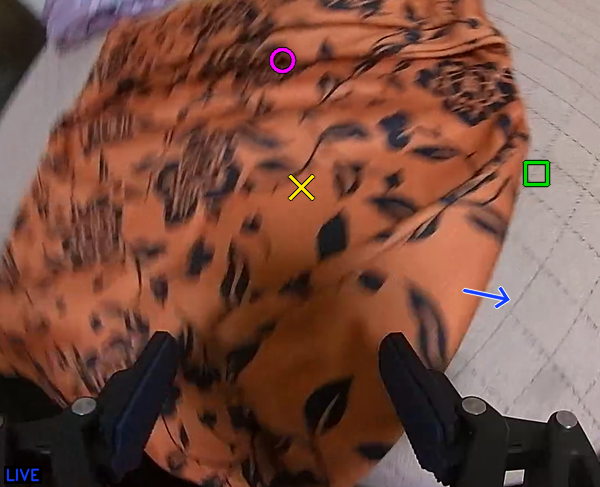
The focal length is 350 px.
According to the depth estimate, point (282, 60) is 10.3 inches from the camera.
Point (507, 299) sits 6.5 inches from the camera.
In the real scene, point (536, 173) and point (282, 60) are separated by 8.4 inches, point to point.
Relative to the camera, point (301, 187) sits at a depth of 8.4 inches.
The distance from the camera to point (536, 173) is 7.4 inches.
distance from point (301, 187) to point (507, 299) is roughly 5.5 inches
